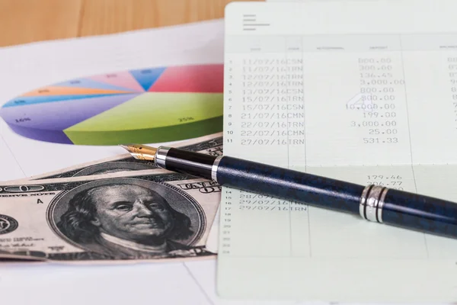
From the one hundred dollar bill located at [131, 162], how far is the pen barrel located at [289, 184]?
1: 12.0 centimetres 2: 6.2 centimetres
2
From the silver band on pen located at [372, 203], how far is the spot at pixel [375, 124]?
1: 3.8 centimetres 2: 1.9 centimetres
1
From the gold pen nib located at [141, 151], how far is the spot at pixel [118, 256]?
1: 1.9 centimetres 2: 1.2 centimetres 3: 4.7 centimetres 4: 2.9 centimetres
3
